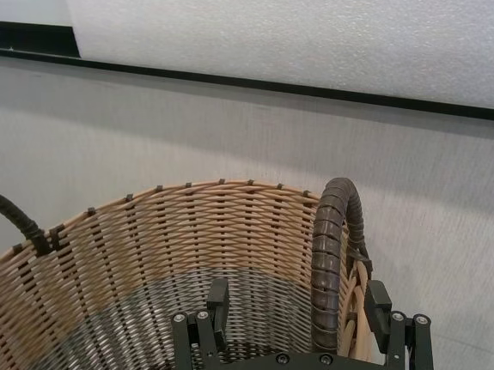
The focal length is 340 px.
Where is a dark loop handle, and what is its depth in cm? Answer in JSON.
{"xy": [325, 280], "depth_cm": 13.5}
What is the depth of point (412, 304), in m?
0.518
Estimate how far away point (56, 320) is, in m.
0.323
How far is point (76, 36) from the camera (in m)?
0.527
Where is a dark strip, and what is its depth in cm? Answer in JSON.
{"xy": [40, 39], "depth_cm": 56.5}
